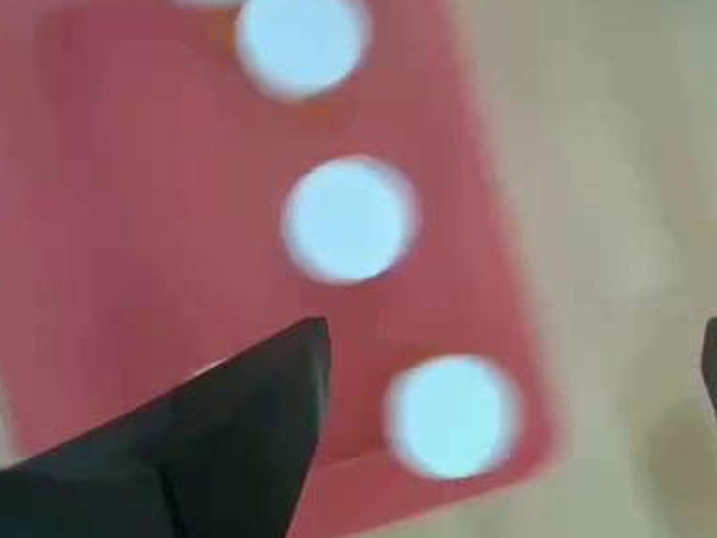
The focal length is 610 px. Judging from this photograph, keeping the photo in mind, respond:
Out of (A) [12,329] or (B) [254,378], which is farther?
(A) [12,329]

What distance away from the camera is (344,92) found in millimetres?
288

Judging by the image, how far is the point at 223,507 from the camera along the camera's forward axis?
0.071m

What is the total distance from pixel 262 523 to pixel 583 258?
23.9cm

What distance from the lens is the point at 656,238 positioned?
0.930 ft

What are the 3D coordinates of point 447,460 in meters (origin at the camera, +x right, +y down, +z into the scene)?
(0.032, 0.068, 0.216)

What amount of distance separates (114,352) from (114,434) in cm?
23.4

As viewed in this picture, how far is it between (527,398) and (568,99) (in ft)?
0.484

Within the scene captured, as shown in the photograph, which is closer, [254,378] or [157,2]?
[254,378]

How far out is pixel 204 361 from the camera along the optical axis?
287 mm

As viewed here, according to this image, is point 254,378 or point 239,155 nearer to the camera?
point 254,378

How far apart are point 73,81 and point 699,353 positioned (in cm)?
32.3

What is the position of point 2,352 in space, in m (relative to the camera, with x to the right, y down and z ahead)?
(-0.152, 0.036, 0.288)

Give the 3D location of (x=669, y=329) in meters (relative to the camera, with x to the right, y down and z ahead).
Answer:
(0.154, 0.030, 0.282)

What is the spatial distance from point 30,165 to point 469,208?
0.198 m

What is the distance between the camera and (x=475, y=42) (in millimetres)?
287

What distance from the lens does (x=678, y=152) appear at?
0.284 metres

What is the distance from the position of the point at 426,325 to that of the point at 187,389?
0.697 feet

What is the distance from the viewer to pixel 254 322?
0.287 metres

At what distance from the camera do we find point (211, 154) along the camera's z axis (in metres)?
0.289

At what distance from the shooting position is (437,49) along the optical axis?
0.944 feet
